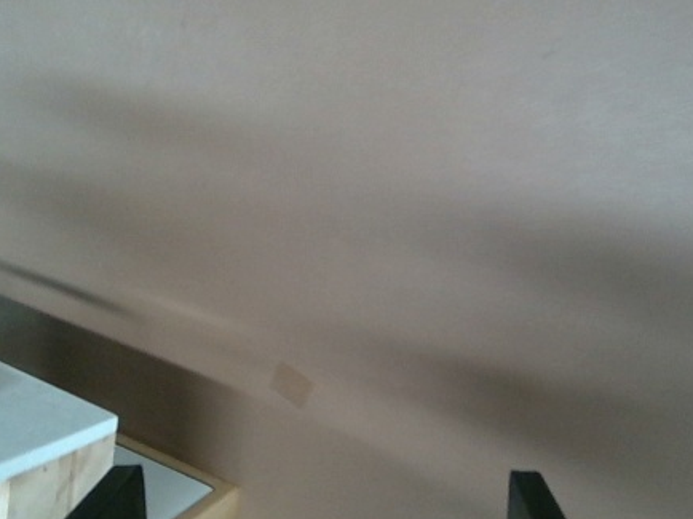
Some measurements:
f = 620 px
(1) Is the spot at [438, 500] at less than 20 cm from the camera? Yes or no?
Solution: no
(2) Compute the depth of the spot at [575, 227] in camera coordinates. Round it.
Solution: 32 cm
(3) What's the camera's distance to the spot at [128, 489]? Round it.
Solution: 14 cm
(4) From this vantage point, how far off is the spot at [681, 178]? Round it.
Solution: 30 cm
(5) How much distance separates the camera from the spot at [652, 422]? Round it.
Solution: 32 cm
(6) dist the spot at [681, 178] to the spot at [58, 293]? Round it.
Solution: 45 cm
